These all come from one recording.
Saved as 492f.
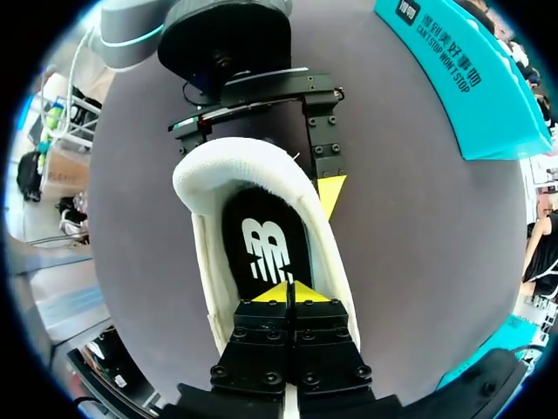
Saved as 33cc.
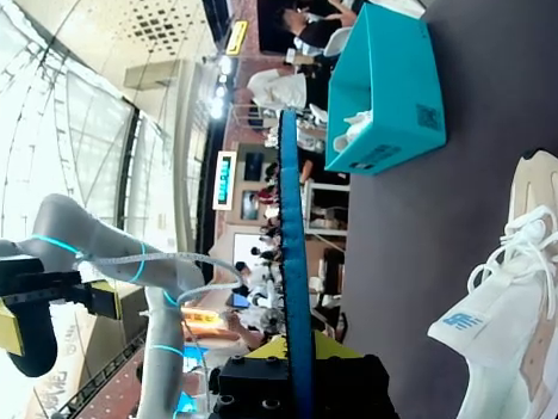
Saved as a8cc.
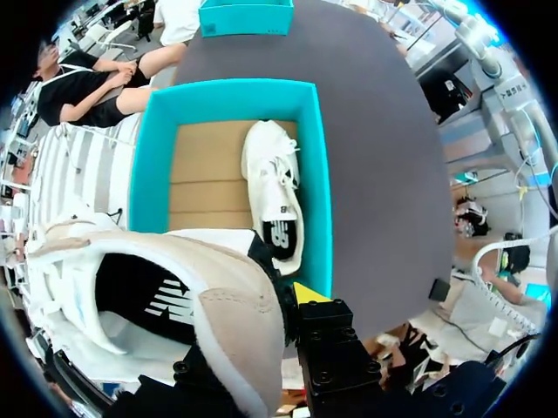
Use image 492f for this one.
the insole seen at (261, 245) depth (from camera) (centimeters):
12.4
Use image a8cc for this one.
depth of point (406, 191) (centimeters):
43.9
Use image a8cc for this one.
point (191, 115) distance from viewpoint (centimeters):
32.9
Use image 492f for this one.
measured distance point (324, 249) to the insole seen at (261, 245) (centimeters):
5.7
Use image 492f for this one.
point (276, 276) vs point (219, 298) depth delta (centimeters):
4.2
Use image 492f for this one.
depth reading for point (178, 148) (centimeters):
17.5
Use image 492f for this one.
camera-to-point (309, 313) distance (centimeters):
7.6
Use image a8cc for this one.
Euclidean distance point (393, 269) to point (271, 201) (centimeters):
40.0
